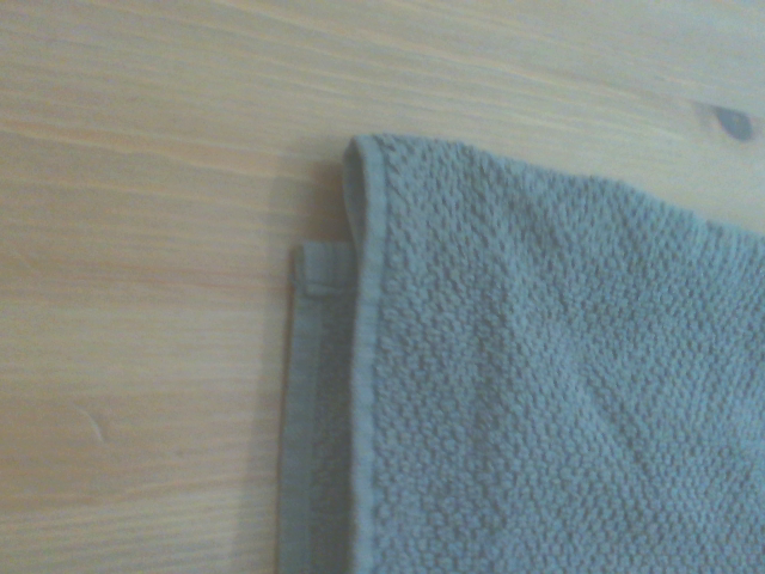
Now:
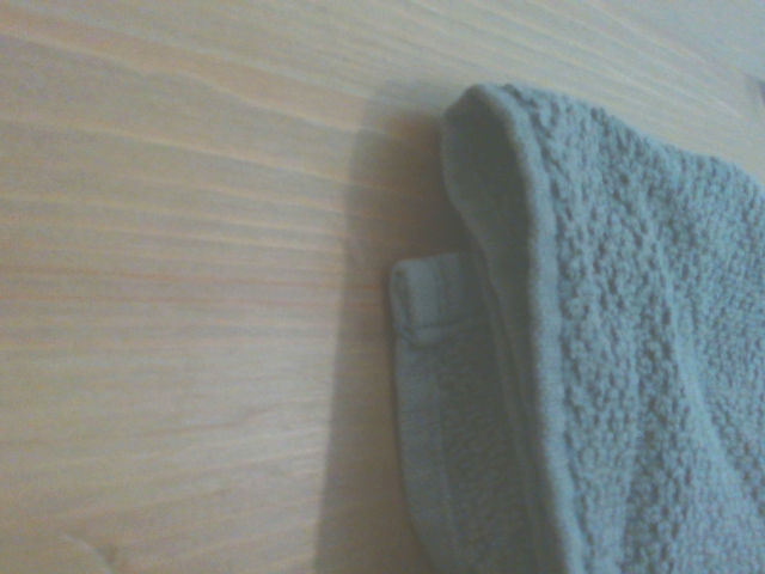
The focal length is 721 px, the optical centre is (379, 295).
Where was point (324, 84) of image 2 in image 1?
[250, 149]
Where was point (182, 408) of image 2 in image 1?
[143, 342]
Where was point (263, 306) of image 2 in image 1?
[200, 286]
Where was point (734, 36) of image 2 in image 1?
[677, 70]
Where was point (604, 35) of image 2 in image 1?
[511, 89]
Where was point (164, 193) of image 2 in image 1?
[136, 220]
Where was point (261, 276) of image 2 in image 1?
[199, 268]
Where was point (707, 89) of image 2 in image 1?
[636, 119]
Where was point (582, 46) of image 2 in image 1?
[487, 100]
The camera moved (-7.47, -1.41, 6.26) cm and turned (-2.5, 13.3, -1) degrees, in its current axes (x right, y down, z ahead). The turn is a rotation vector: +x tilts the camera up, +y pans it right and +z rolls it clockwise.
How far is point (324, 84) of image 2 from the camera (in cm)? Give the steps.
In image 1: (250, 149)
Lens distortion: small
Corrected for the turn = (250, 149) rotated by (2.5, -13.3, 1) degrees = (67, 100)
Disparity in x = 67 - 324 = -257 px
Pixels from centre = 67 - 379 = -312 px
Depth = (focal length · move right - pixels from centre · move ahead) / disparity = (721 · (-7.47) - (-312) · 6.26) / (-257) = (-5385.87 - (-1953.12)) / (-257) = -3432.75 / (-257) = 13.4 cm
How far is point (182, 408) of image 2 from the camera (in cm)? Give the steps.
In image 1: (143, 342)
Lens distortion: small
Corrected for the turn = (143, 342) rotated by (2.5, -13.3, 1) degrees = (-61, 308)
Disparity in x = -61 - 182 = -243 px
Pixels from centre = -61 - 379 = -440 px
Depth = (focal length · move right - pixels from centre · move ahead) / disparity = (721 · (-7.47) - (-440) · 6.26) / (-243) = (-5385.87 - (-2754.4)) / (-243) = -2631.47 / (-243) = 10.8 cm
